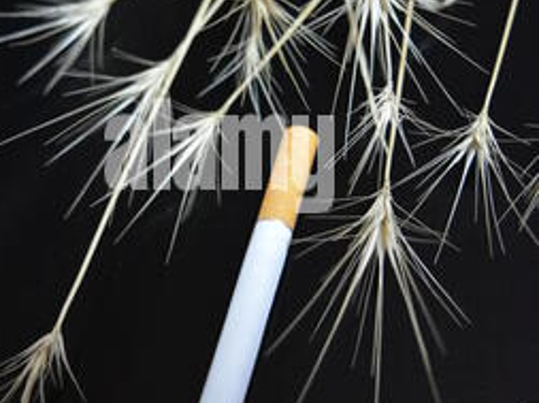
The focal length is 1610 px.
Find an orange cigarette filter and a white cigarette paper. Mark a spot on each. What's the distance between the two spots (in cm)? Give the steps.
Orange cigarette filter: at (290, 175), depth ≈ 29.3 cm
White cigarette paper: at (243, 335), depth ≈ 27.8 cm
Gap in the image plane ≈ 2.9 cm
Depth gap = 29.3 - 27.8 = 1.5 cm
Distance = √(gap in the image plane² + depth gap²) = √(2.9² + 1.5²) = 3.3 cm
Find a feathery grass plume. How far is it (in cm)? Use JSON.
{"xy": [24, 397], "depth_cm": 27.6}
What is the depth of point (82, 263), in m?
0.297
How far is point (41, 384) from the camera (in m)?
0.282
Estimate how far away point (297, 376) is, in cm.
28.1
